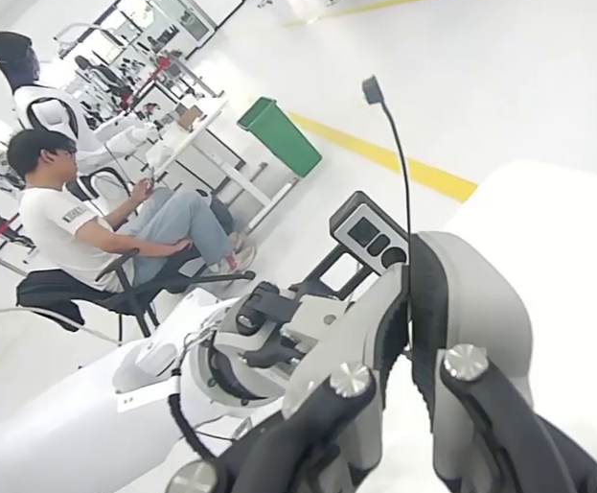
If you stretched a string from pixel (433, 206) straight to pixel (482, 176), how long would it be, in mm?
approx 232 millimeters

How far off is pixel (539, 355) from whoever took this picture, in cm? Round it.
36 centimeters from the camera.

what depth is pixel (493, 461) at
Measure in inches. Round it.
3 inches from the camera.

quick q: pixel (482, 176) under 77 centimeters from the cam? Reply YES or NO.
NO

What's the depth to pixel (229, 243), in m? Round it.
It's 2.59 meters away.

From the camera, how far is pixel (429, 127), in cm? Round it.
About 213 centimeters from the camera.

